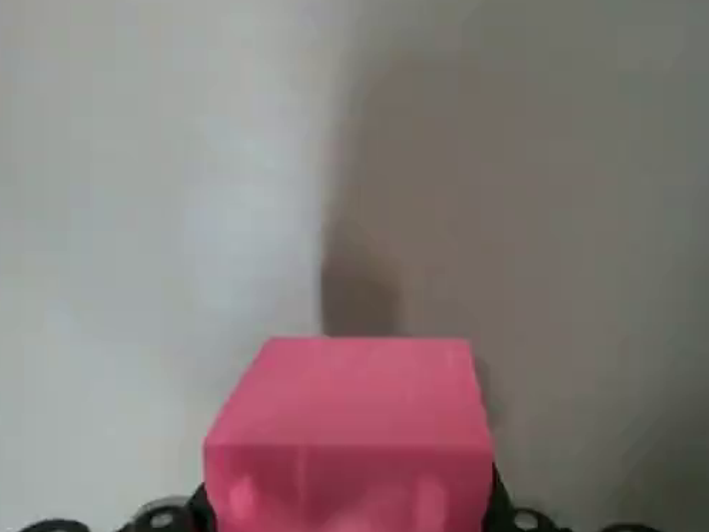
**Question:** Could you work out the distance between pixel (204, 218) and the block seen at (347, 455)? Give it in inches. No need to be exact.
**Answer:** 5

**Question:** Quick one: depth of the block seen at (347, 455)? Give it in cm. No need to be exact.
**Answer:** 11

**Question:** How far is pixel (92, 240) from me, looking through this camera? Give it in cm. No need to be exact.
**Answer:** 21

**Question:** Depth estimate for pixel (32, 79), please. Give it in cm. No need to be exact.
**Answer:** 19

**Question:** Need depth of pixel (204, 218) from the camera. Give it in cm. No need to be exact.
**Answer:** 20

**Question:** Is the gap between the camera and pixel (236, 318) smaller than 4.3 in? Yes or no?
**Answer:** No

